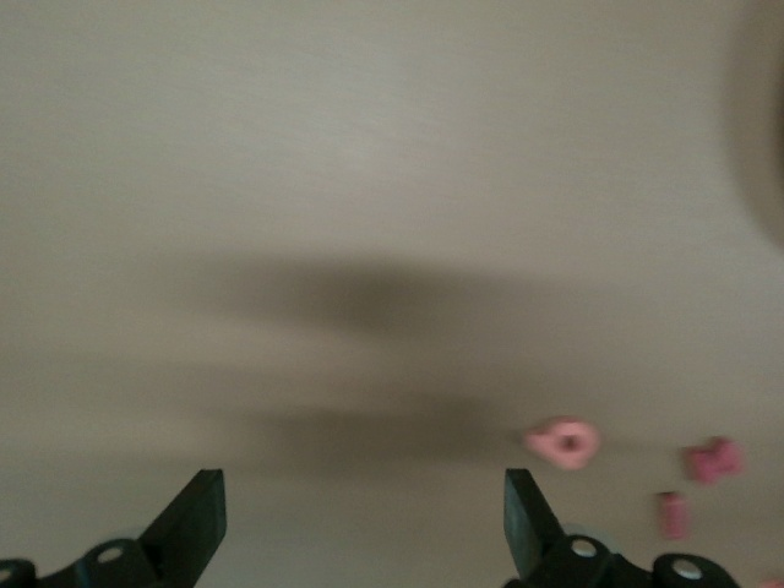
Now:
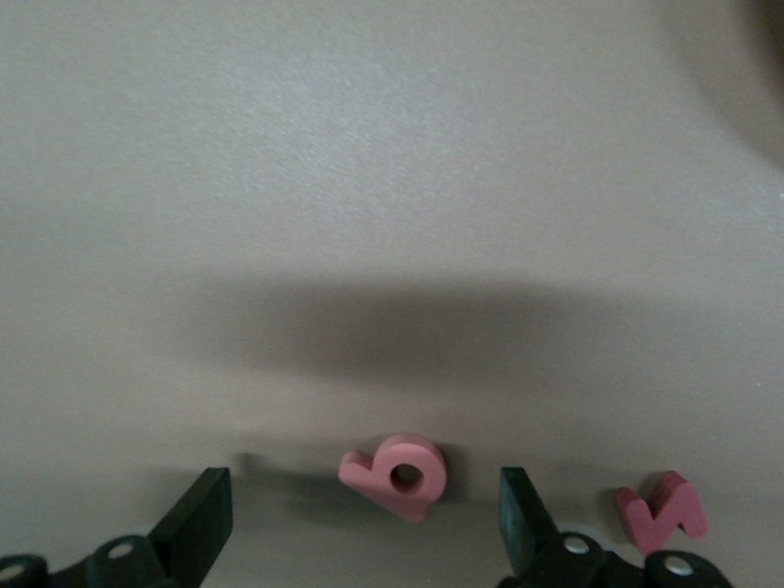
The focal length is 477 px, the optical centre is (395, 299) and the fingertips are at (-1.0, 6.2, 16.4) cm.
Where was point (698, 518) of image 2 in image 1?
[738, 459]
